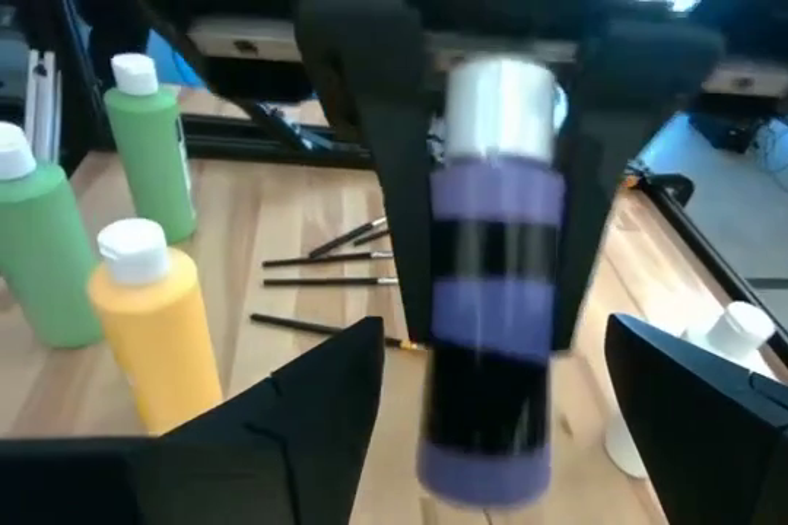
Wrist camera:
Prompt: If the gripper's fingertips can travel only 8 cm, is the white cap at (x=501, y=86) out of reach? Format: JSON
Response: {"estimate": false}

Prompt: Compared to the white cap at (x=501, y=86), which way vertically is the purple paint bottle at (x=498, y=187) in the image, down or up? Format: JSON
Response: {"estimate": "down"}

